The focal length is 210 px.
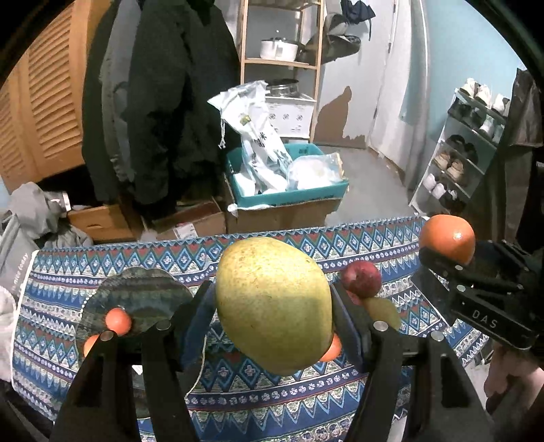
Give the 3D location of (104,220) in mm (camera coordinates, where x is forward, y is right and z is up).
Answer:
(671, -698, 38)

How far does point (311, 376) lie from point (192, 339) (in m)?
0.26

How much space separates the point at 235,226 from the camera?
644 mm

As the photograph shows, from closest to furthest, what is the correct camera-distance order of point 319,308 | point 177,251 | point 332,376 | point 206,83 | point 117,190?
point 319,308 < point 332,376 < point 177,251 < point 206,83 < point 117,190

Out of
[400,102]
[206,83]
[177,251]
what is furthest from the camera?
[400,102]

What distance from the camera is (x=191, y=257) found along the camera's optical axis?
1.189 ft

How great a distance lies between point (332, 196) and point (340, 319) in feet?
1.92

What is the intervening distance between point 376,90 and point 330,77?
471 millimetres

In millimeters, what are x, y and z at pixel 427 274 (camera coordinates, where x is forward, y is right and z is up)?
(370, 360, -103)

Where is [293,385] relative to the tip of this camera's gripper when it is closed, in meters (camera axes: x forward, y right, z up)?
(0.098, 0.032, -0.182)

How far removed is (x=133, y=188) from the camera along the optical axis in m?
0.55

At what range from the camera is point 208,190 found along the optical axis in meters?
0.81

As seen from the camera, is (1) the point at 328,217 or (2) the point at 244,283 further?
(1) the point at 328,217

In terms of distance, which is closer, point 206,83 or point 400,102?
point 206,83

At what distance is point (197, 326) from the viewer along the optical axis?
75 millimetres

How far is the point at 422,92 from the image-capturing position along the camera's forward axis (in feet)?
3.10

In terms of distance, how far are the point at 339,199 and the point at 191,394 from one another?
0.64 metres

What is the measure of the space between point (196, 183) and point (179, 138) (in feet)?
0.60

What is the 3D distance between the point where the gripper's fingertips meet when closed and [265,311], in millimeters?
48

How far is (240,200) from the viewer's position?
53.9 centimetres

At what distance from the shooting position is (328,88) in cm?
132.6

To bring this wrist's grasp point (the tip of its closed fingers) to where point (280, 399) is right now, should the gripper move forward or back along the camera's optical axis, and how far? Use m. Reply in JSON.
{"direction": "forward", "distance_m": 0.079}

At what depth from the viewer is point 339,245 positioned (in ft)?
1.34

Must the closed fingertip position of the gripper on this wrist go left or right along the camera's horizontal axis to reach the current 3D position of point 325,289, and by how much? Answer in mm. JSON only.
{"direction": "right", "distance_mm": 27}

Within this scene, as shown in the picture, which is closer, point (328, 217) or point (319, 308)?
point (319, 308)

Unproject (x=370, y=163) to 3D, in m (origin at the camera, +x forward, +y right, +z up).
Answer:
(1.576, 0.856, 0.563)

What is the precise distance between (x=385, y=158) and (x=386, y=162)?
0.146 ft
